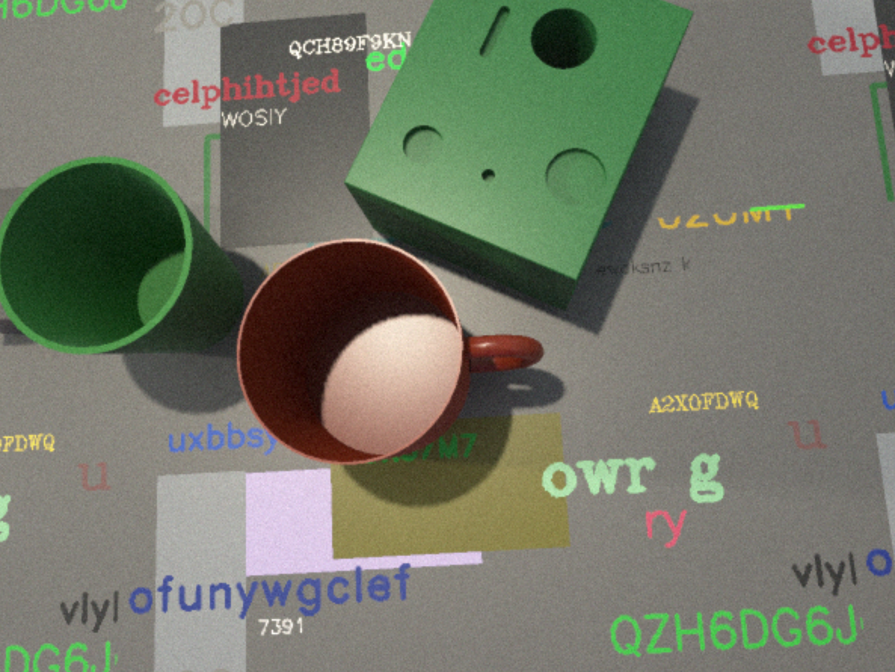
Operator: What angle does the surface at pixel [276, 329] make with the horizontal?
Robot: 89 deg
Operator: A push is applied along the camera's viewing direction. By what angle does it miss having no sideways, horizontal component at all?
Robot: 10 deg
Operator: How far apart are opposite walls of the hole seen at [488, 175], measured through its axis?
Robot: 6mm
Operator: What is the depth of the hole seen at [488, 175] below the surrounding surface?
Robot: 6mm
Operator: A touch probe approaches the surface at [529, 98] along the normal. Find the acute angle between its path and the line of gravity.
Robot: 0 deg
